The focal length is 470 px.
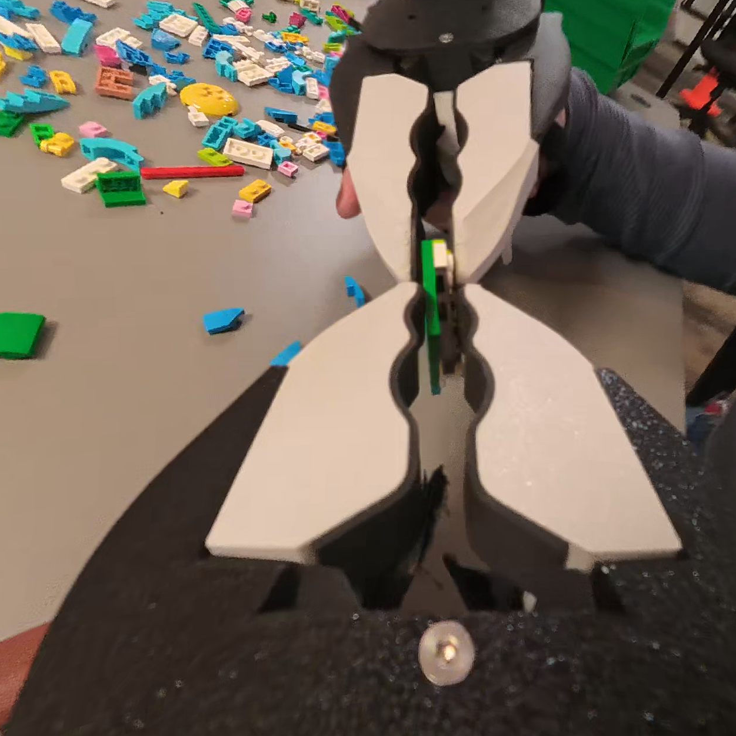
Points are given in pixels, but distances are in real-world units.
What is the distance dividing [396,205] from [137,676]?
125 mm

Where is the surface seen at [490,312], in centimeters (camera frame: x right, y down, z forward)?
(3.0, -1.4, 10.8)

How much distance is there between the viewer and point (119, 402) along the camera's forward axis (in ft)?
0.565

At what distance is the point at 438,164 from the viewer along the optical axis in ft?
0.611

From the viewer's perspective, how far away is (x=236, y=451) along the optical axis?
3.25 inches

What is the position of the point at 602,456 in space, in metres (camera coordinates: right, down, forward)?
(0.038, 0.014, 0.073)

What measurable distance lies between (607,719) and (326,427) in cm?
5.4

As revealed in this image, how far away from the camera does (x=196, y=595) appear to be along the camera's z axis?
0.065 m

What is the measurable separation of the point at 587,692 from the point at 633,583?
1.7cm

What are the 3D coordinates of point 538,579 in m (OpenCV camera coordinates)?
(0.026, 0.031, 0.070)

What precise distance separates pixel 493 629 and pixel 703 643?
0.080 ft

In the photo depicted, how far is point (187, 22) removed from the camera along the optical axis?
335 mm

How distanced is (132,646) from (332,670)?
2.4cm

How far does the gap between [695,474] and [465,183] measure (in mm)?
106

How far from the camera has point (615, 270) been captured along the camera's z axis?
0.303 m

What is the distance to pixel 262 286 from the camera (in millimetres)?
216

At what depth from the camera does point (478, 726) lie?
0.047 metres

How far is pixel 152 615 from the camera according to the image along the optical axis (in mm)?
64
